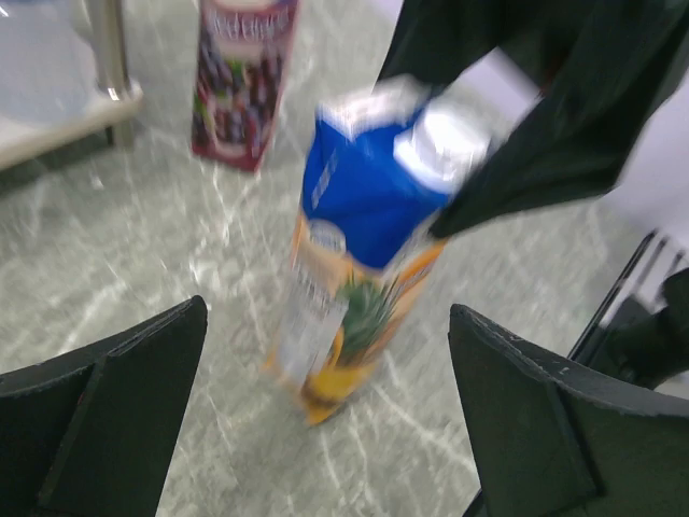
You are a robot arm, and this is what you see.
Relative to the yellow pineapple juice carton at pixel 393,153, tell me if the silver shelf leg at pixel 106,16 is right or left in the image. Return JSON. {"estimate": "left"}
is the silver shelf leg at pixel 106,16 down or up from the yellow pineapple juice carton at pixel 393,153 in the frame
Return JSON. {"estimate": "up"}
Depth relative to the camera, the yellow pineapple juice carton at pixel 393,153 vs the silver shelf leg at pixel 106,16: closer or farther? Return JSON. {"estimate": "closer"}
